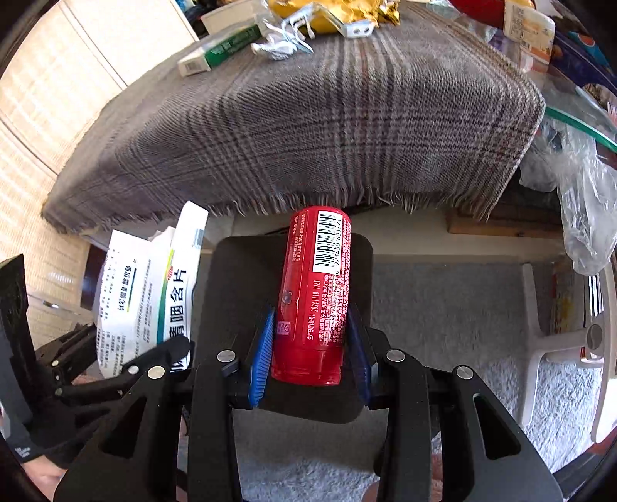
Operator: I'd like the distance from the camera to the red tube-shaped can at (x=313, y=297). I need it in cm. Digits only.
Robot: 10.8
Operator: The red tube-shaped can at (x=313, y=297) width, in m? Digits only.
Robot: 0.033
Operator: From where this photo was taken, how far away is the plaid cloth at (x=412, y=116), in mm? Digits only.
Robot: 135
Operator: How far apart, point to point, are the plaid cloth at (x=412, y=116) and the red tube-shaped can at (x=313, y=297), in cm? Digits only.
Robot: 13.9
